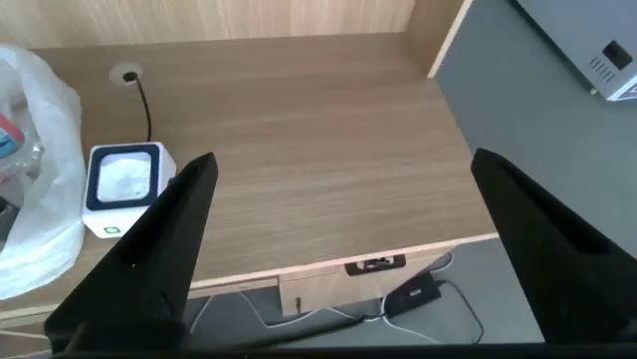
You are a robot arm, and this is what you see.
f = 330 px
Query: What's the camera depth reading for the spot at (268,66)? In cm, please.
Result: 63.3 centimetres
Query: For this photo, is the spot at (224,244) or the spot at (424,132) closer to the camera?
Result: the spot at (224,244)
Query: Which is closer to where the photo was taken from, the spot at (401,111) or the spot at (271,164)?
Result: the spot at (271,164)
